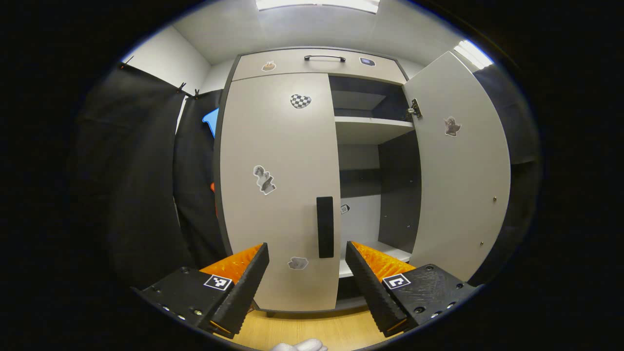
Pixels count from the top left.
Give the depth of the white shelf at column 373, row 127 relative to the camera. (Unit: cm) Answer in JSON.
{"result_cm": 36.1}
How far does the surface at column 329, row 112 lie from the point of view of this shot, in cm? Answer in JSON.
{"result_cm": 30.6}
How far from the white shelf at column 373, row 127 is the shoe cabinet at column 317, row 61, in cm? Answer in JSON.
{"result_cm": 26.0}
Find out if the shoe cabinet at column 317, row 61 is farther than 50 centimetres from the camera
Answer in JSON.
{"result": false}
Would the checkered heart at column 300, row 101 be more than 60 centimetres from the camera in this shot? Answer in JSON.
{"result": false}
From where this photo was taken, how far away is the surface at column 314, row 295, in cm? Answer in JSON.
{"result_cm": 30.9}
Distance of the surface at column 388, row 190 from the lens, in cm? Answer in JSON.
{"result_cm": 52.6}
